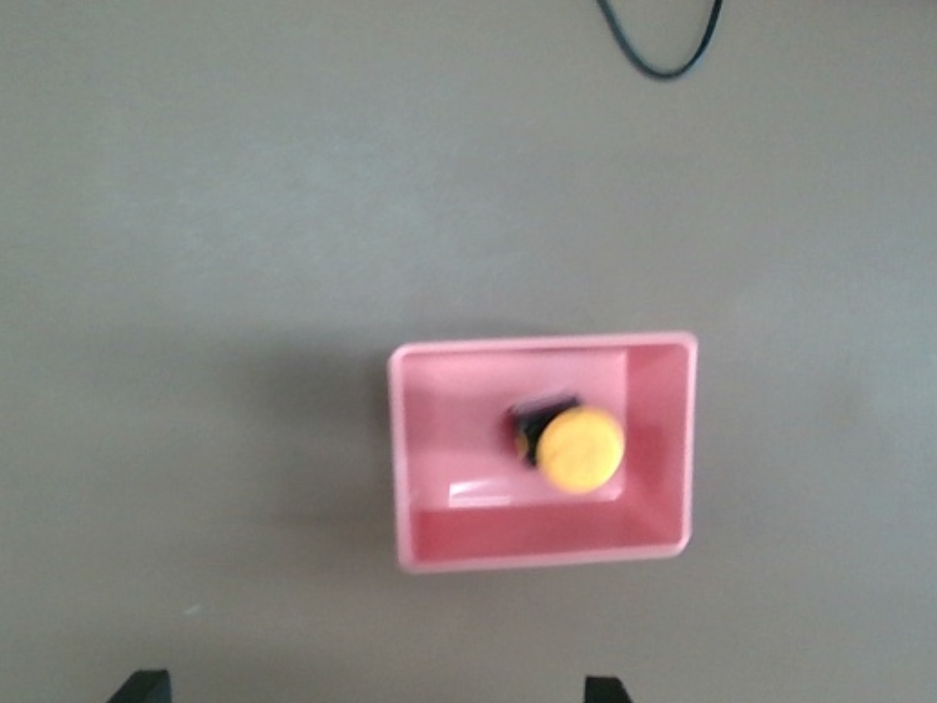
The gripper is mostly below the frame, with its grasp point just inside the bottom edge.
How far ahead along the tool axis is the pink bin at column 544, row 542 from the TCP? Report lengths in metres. That'd be 0.202 m.
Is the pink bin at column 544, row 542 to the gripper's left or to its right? Right, no doubt.
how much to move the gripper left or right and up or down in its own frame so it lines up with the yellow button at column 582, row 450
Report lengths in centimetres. You'd move 8.2 cm to the right and 3.5 cm up.
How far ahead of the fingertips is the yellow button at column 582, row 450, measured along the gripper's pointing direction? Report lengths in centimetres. Estimated 16.4 cm.
